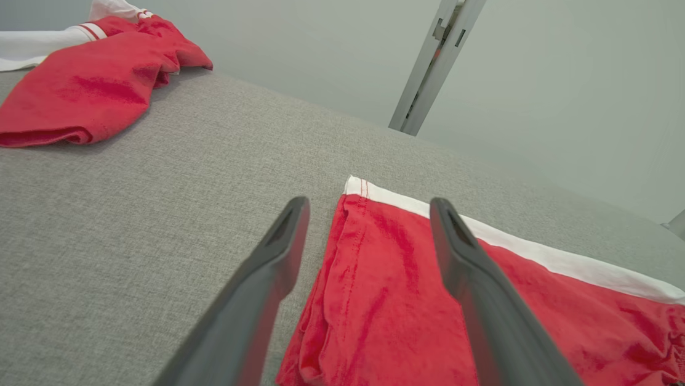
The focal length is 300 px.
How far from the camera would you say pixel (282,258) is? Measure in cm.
Pixel (282,258) sits 8.1 cm from the camera.
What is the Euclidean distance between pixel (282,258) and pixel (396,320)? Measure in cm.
The actual distance between pixel (282,258) and pixel (396,320) is close to 12.4 cm.
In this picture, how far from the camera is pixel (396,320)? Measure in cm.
The range from the camera to pixel (396,320) is 17.8 cm.
